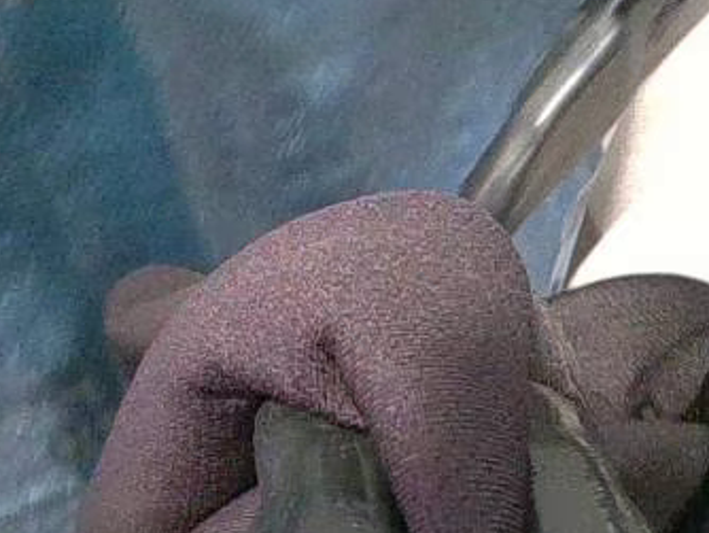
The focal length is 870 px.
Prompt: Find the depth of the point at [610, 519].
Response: 6.5 centimeters.

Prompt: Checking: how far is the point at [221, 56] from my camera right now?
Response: The depth is 26.5 centimeters.

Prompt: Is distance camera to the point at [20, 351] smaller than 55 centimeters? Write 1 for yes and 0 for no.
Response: 1

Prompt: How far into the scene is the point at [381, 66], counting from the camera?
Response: I'd say 32.5 centimeters.

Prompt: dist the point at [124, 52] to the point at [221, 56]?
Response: I get 3.8 centimeters.

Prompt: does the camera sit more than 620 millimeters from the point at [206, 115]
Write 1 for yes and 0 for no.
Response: 0

